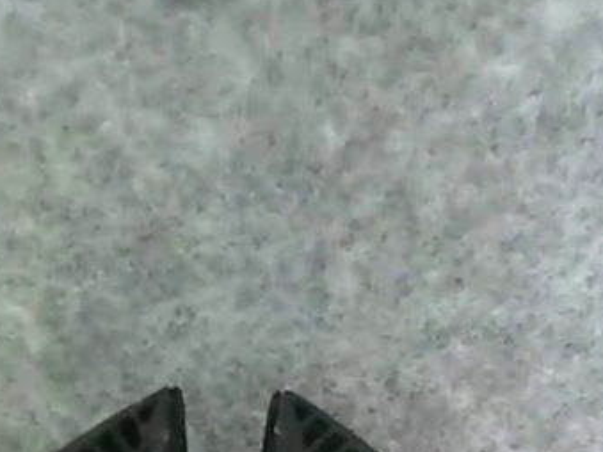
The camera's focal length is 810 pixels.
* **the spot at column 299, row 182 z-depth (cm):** 13.0
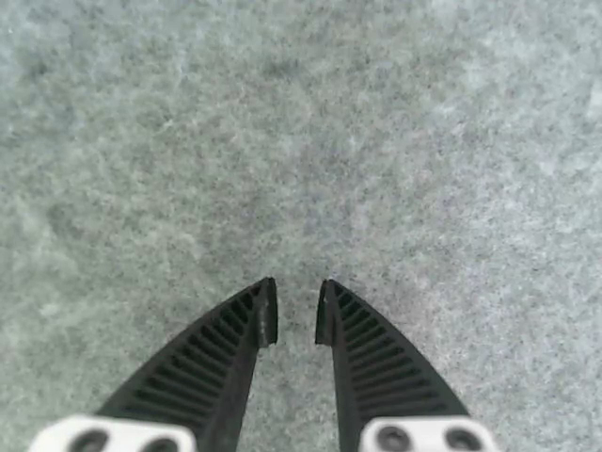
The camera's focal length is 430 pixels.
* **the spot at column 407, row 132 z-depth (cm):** 13.1
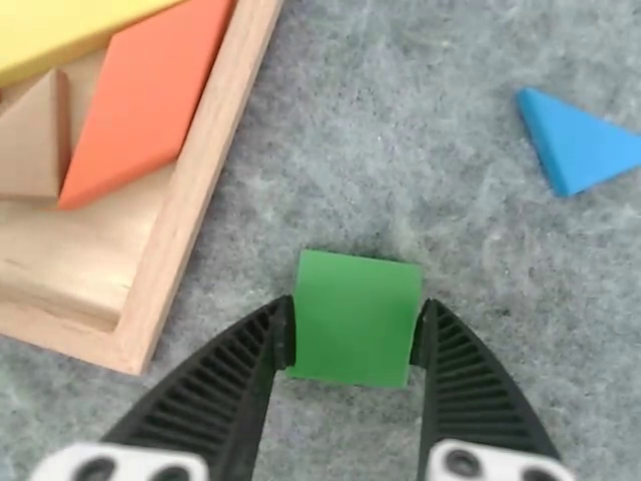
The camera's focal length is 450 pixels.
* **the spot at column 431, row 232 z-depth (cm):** 14.1
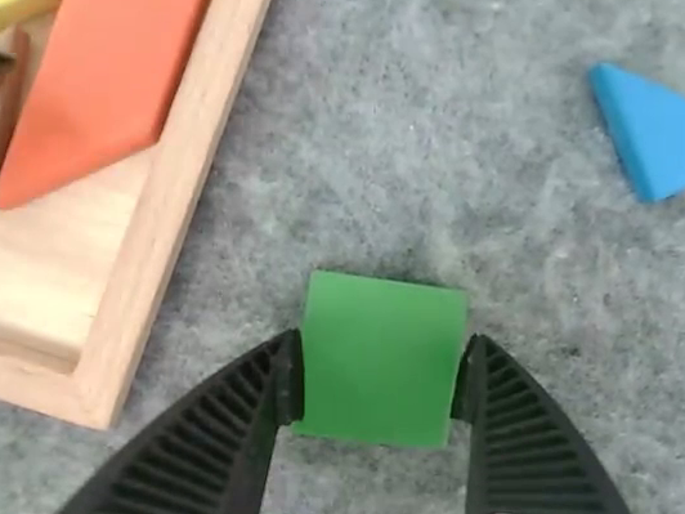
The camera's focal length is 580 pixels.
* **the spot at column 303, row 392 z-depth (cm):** 12.7
